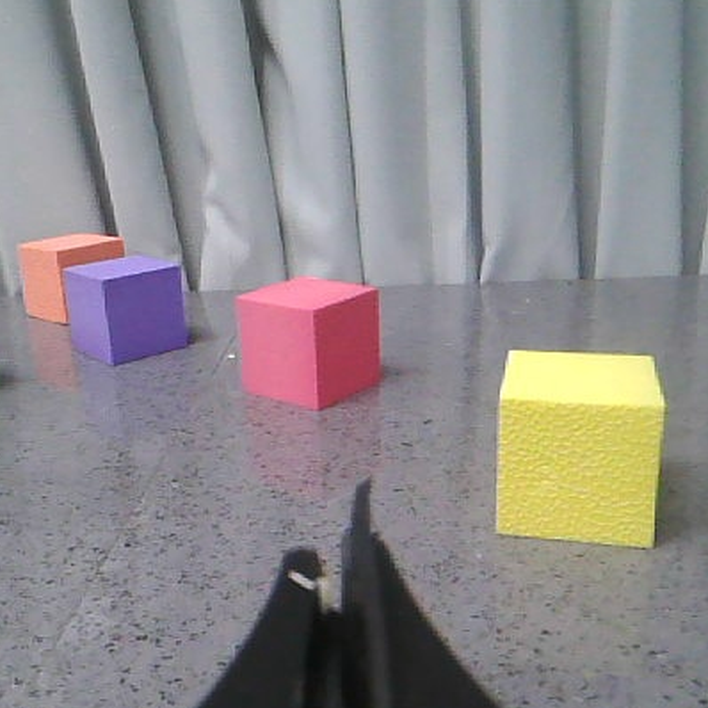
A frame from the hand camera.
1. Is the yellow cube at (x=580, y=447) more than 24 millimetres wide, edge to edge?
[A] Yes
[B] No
A
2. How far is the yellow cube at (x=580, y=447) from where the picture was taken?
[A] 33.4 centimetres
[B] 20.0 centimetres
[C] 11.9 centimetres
A
